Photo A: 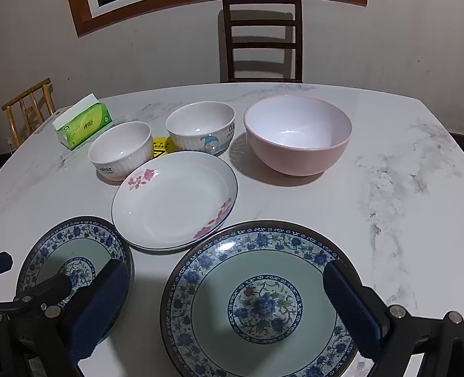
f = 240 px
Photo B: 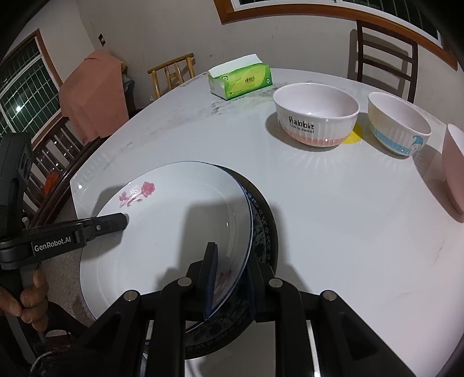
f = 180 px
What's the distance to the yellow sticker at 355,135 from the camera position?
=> approximately 8.1 inches
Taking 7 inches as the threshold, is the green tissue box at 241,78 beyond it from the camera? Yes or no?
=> yes
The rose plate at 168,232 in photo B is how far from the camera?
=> approximately 6.6 inches
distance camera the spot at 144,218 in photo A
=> approximately 12.2 inches
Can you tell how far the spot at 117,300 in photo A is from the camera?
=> approximately 3.4 inches
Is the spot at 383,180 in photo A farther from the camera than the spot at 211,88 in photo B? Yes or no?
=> no
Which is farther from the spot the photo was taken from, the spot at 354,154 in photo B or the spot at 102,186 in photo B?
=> the spot at 102,186 in photo B
